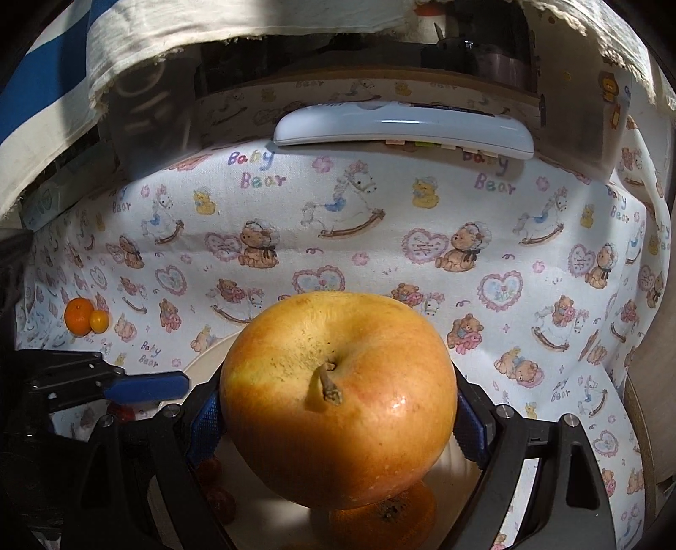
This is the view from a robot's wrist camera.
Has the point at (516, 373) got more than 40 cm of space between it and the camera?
No.
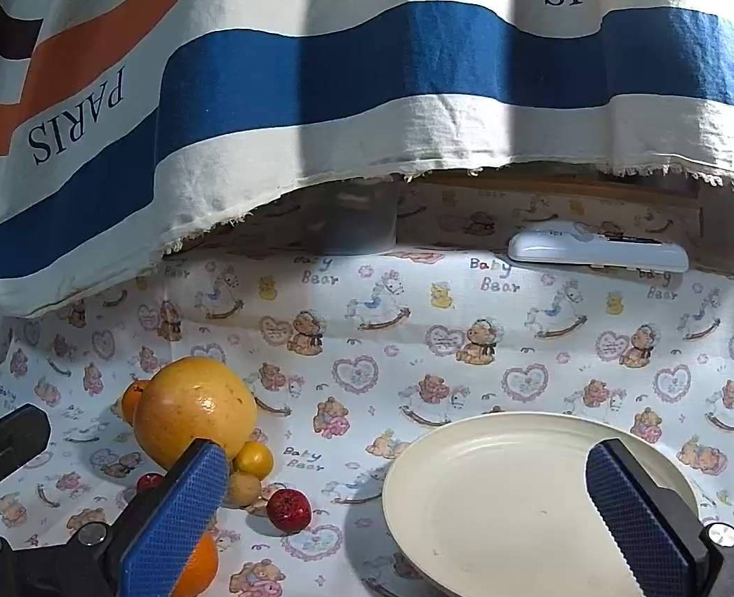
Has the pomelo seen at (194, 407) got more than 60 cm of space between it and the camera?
No.
